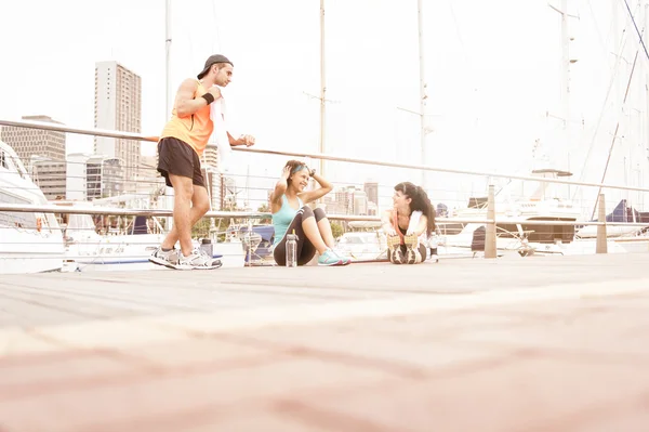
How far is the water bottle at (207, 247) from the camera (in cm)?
400.8
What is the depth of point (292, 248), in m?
3.85
